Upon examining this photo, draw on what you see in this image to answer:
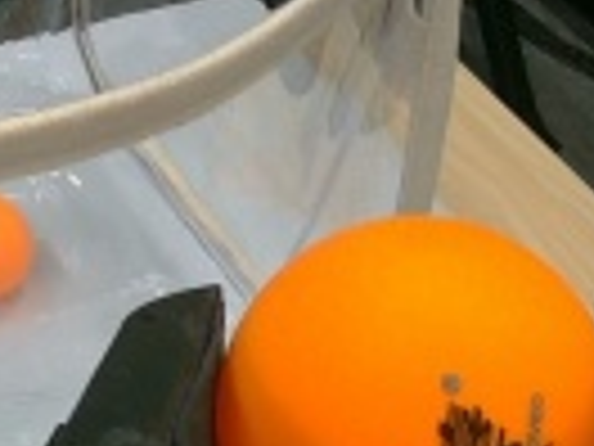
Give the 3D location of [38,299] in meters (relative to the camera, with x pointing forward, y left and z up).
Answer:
(0.383, 0.100, -0.030)

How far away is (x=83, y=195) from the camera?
42.4cm

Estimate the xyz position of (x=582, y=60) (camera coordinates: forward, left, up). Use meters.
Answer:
(1.630, -0.474, 0.265)

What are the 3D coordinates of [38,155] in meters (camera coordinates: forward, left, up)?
(0.146, 0.038, 0.010)

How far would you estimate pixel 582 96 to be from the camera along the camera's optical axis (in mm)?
1596

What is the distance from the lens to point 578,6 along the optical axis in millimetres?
1667

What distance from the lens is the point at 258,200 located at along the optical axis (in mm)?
434

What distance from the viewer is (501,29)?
1.502m

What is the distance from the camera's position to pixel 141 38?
1.644ft

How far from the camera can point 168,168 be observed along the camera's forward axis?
0.434 meters

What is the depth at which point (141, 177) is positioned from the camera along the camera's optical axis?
0.437 m

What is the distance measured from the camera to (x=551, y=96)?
158.6 cm
